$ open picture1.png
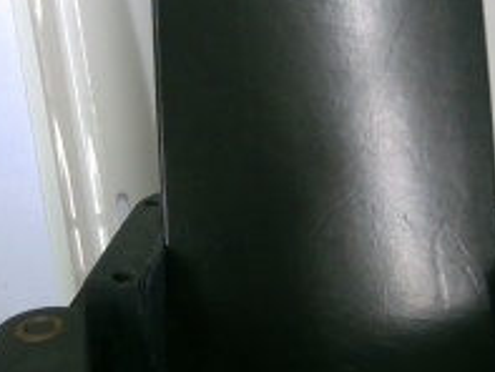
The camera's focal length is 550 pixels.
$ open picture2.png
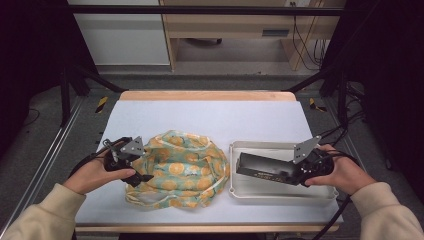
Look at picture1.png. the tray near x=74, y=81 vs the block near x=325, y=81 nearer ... block
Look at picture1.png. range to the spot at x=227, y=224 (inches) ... 3
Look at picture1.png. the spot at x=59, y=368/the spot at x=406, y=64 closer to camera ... spot at x=59, y=368
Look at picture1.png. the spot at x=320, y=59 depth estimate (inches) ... 3
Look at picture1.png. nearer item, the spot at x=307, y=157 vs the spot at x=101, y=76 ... spot at x=307, y=157
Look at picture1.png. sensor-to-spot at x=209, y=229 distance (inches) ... 3
